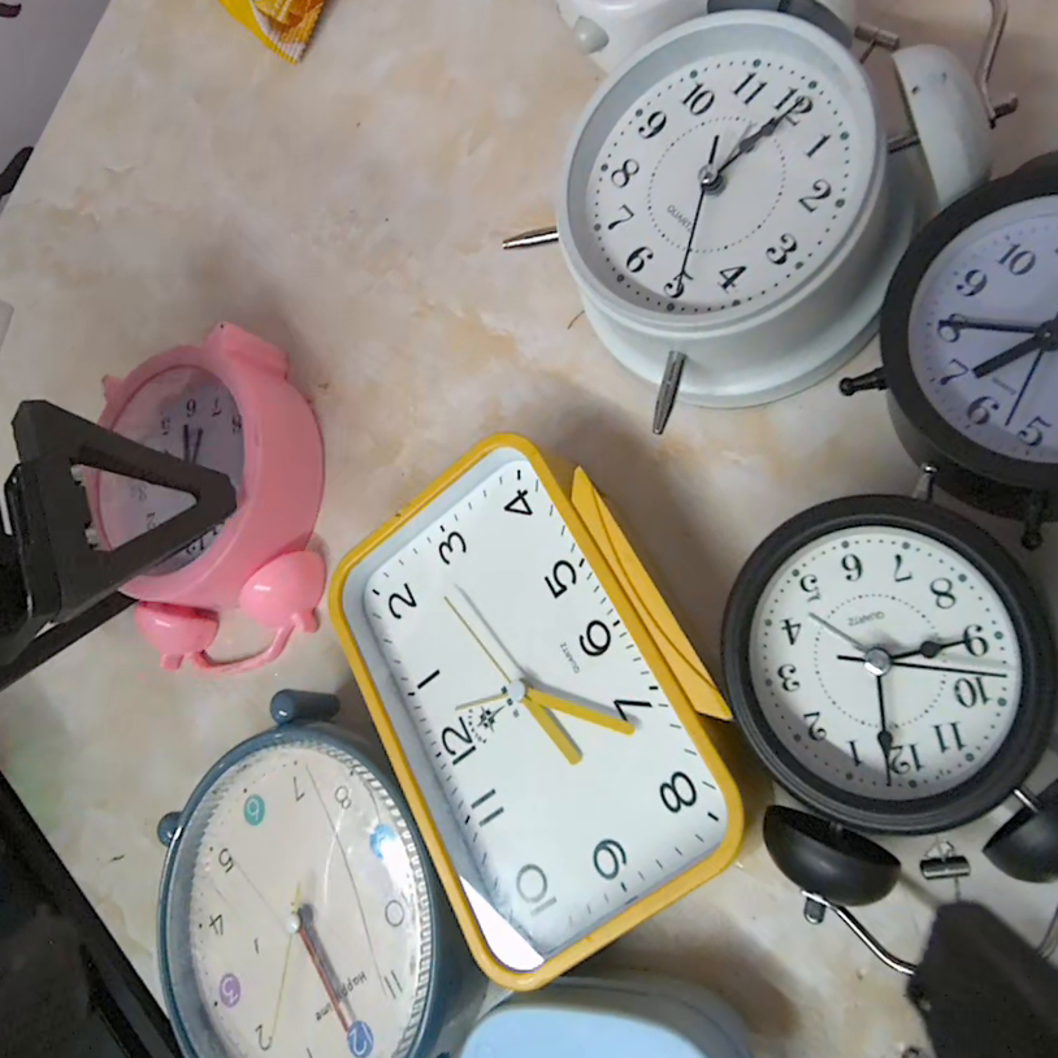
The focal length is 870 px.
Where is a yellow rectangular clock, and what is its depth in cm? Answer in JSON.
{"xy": [538, 689], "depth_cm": 29.0}
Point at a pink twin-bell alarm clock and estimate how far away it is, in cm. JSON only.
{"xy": [209, 403], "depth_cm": 37.5}
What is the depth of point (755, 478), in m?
0.302
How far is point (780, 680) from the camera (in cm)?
24.5
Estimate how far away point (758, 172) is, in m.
0.278
